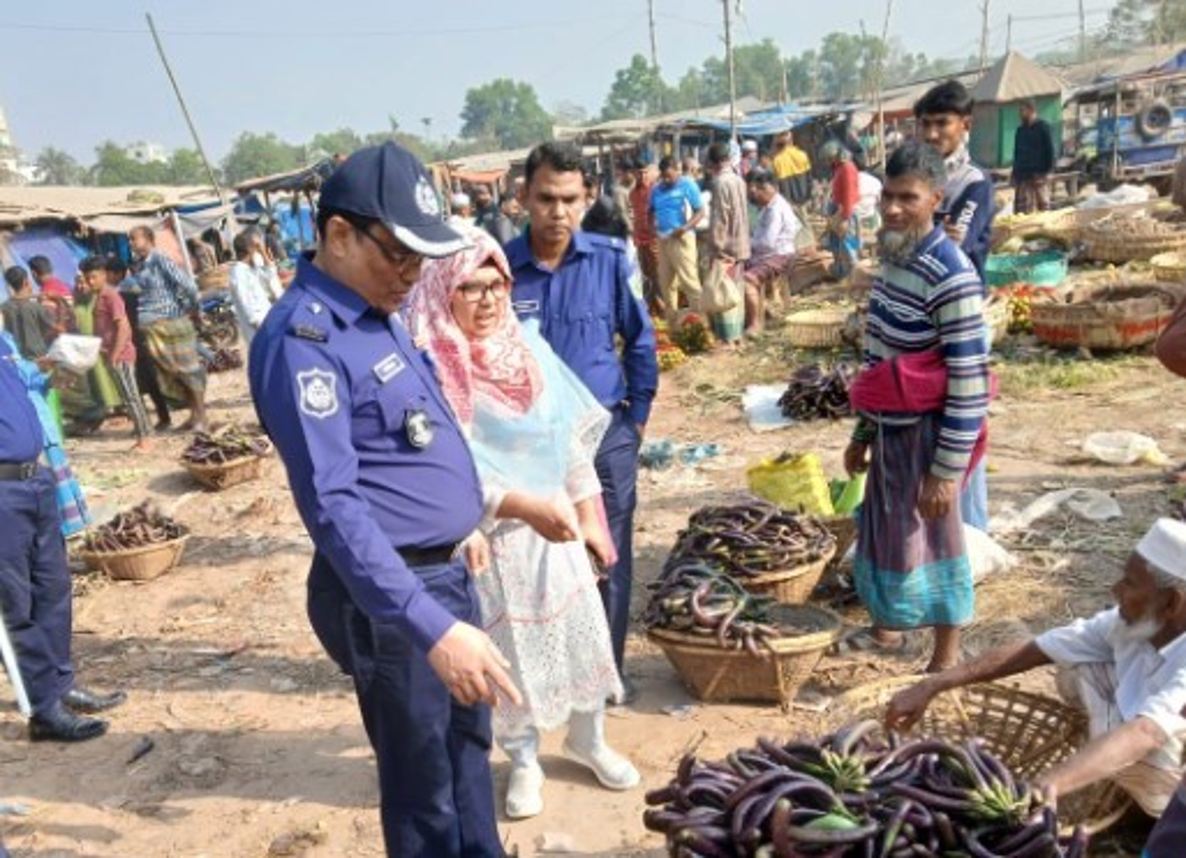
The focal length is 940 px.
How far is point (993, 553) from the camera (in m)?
4.902
